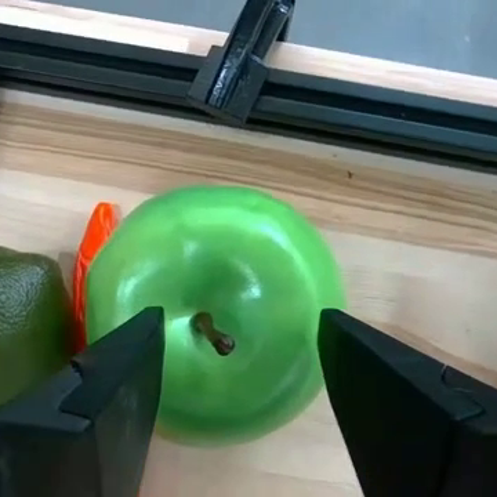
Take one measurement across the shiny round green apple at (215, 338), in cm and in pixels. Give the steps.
Physical size ~ 7.1 cm
Opposite edges: (196, 187), (229, 443)
Apparent size = sqrt((229 - 196)**2 + (443 - 187)**2) = 258 px
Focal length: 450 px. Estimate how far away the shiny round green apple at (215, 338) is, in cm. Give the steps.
Depth = focal length * physical size / apparent size = 450 * 7.1 / 258 = 12.4 cm
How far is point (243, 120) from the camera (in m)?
0.184
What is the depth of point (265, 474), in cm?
18.0
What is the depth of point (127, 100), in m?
0.204
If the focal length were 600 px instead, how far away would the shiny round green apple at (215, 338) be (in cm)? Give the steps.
Depth = focal length * physical size / apparent size = 600 * 7.1 / 258 = 16.5 cm
